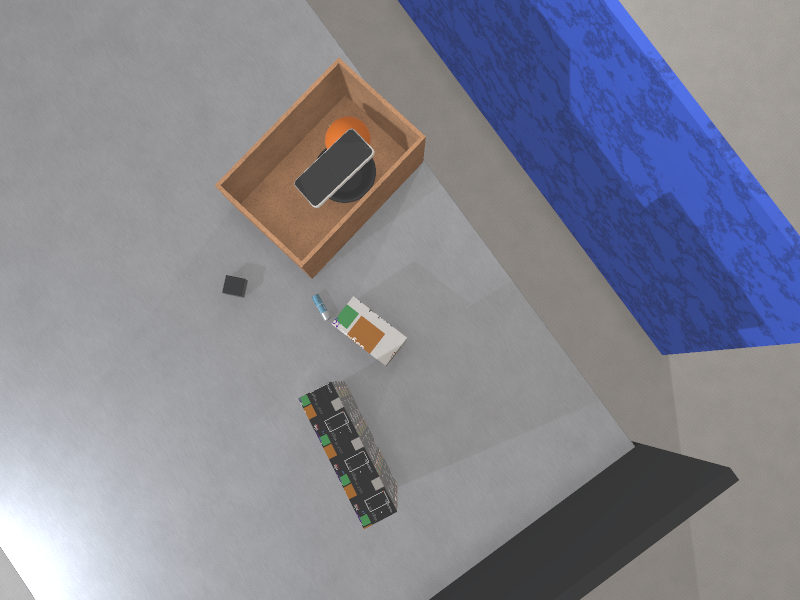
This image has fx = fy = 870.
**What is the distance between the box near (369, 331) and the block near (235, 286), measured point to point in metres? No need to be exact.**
0.3 meters.

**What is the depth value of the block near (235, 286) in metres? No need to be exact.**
1.6 meters.

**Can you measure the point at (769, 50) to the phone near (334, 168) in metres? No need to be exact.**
1.6 meters.

